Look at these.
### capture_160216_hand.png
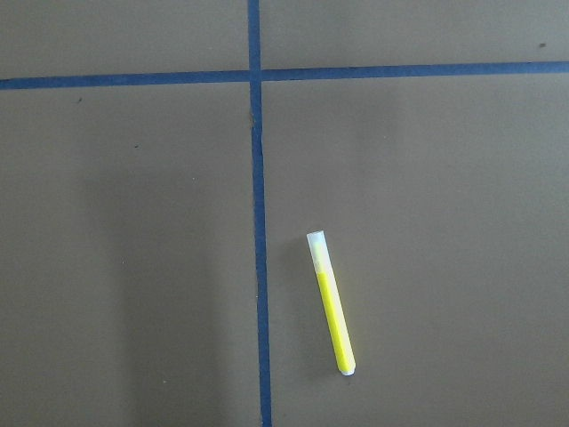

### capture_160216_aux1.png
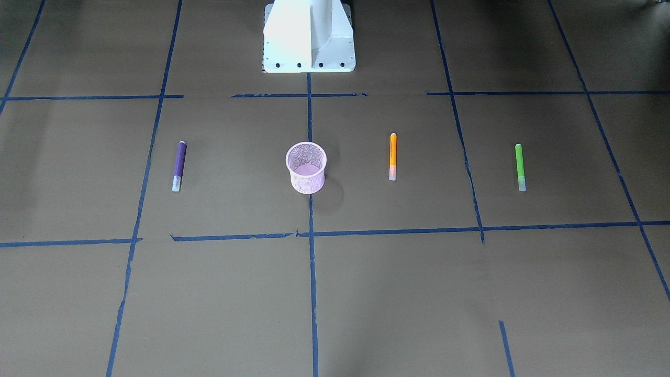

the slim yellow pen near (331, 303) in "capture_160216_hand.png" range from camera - 14.5 inches
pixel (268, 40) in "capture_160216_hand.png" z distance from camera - 14.5 inches
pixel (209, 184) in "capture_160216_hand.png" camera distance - 14.7 inches
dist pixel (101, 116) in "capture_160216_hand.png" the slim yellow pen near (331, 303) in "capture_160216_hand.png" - 10.5 inches
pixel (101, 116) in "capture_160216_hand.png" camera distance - 14.6 inches
